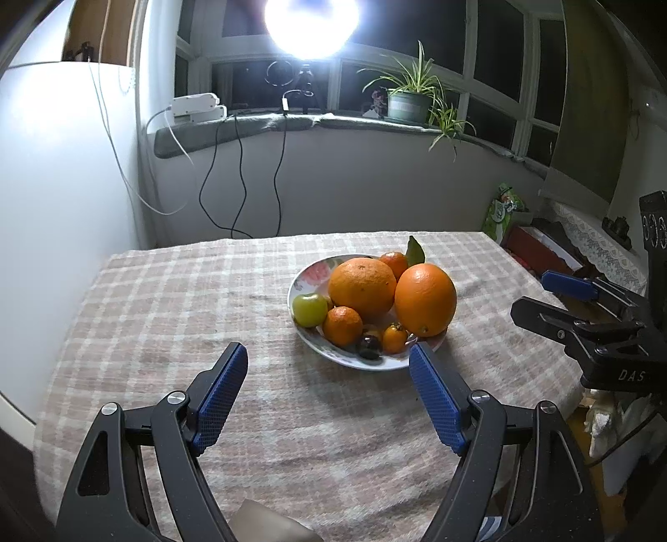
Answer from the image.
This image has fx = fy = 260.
If the potted plant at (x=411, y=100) and the green fruit at (x=309, y=309) traded places, would the green fruit at (x=309, y=309) end up to the right or left of the potted plant? right
When the wrist drifts left in the image from above the green fruit at (x=309, y=309), is it going away from or toward the potted plant? away from
